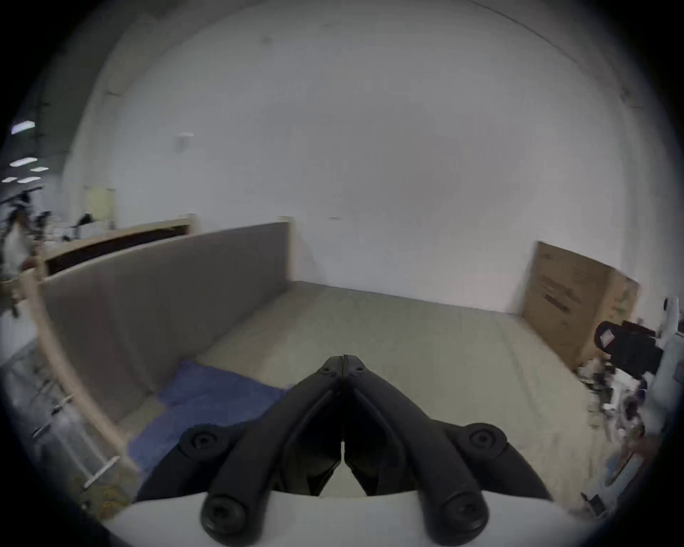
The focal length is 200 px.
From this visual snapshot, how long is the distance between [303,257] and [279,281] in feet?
0.74

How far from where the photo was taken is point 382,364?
22.90 inches

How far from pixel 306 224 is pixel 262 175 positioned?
0.43 metres

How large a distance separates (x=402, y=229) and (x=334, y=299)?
50.9cm

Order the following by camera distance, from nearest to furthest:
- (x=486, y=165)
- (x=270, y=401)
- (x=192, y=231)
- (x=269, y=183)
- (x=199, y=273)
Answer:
1. (x=270, y=401)
2. (x=199, y=273)
3. (x=486, y=165)
4. (x=269, y=183)
5. (x=192, y=231)

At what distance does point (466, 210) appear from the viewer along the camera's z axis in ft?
3.01

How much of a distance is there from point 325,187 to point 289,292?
0.60 m

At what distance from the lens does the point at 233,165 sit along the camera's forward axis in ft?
3.56

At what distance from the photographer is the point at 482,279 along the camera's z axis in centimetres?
100.1

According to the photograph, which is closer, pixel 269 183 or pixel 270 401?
pixel 270 401

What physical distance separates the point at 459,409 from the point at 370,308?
0.61m

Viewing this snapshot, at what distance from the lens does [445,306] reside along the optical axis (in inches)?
40.24

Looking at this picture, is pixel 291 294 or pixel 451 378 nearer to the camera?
pixel 451 378

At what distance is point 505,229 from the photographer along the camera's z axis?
0.89 m

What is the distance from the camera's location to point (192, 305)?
48.3cm

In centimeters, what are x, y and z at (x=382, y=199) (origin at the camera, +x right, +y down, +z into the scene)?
(21.1, -39.3, 99.9)

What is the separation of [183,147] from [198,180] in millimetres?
402

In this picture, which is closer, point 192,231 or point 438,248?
point 438,248

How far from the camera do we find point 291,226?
113.5cm

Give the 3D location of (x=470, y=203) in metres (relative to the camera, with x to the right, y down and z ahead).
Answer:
(0.684, -0.382, 0.902)

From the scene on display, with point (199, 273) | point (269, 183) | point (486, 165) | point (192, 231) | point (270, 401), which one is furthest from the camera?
point (192, 231)

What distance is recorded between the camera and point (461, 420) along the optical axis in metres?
0.36

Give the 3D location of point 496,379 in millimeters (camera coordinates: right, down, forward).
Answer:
(509, 346, 484)
